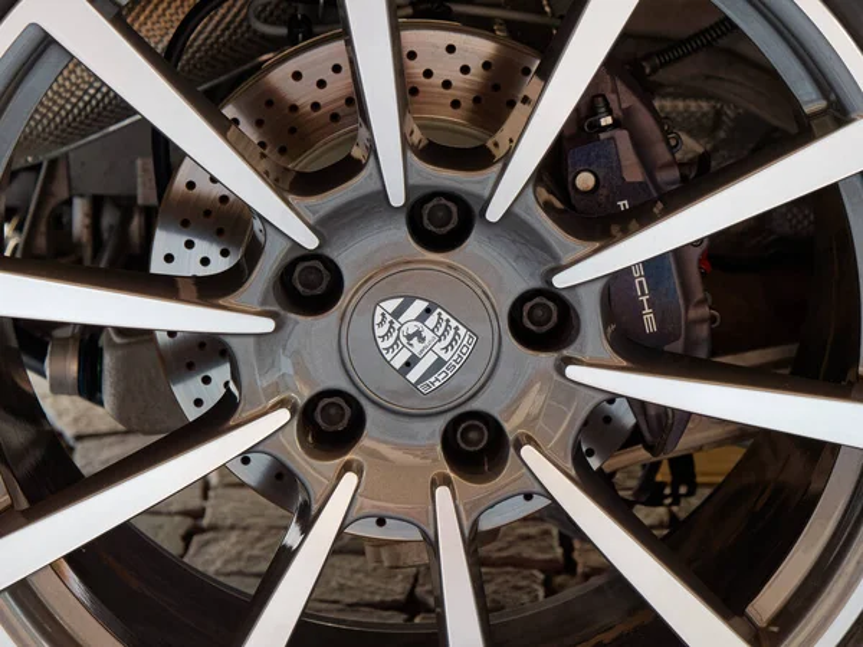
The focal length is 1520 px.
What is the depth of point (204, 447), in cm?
79.7
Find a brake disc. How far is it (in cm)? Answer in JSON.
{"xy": [315, 140], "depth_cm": 89.7}
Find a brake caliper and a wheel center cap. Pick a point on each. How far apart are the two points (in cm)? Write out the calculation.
Brake caliper: pixel (627, 181), depth ≈ 87.8 cm
Wheel center cap: pixel (420, 338), depth ≈ 82.2 cm
Gap across the image ≈ 14.9 cm
Depth gap = 87.8 − 82.2 = 5.6 cm
Straight-line distance = √(gap across the image² + depth gap²) = √(14.9² + 5.6²) = 15.9 cm
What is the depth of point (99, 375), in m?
1.032
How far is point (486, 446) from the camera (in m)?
0.852
